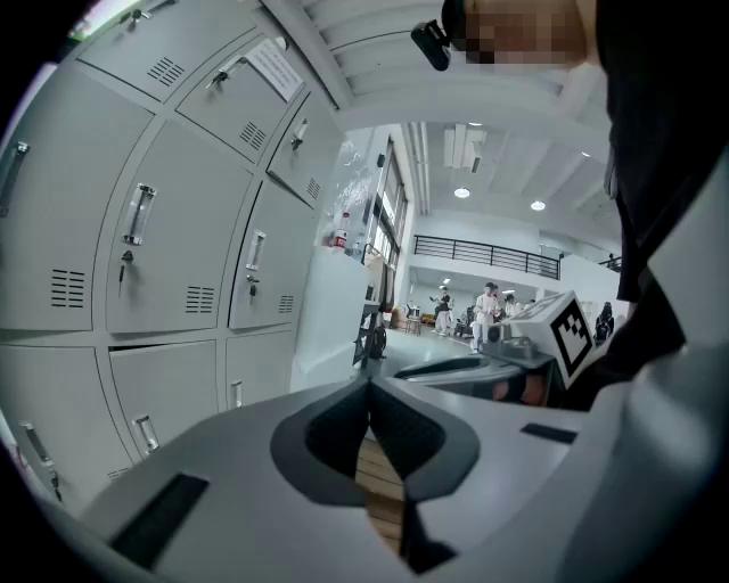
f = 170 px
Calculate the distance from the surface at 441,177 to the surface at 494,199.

218.7 centimeters

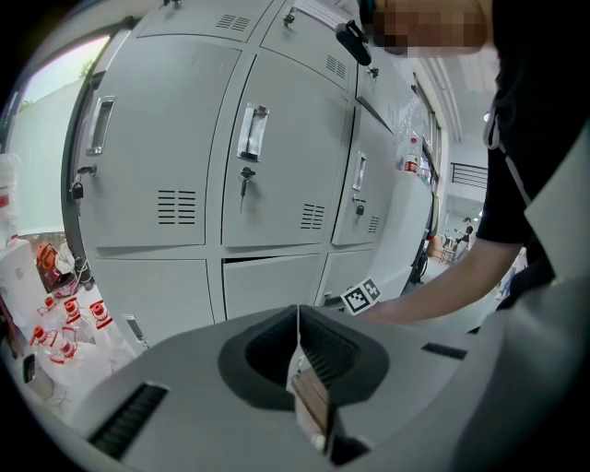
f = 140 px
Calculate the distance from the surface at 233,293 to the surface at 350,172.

41.9 centimeters

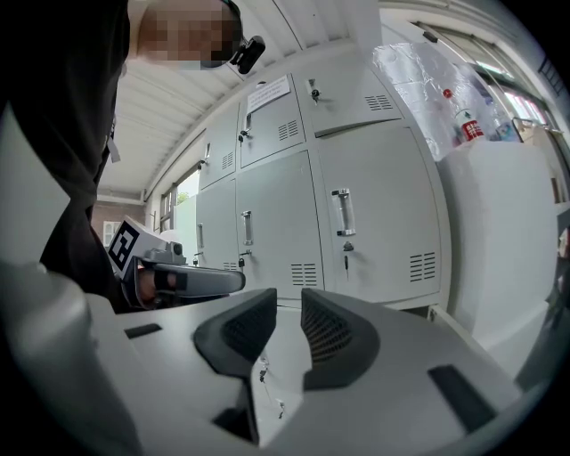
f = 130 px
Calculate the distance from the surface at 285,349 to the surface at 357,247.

39.1 centimeters

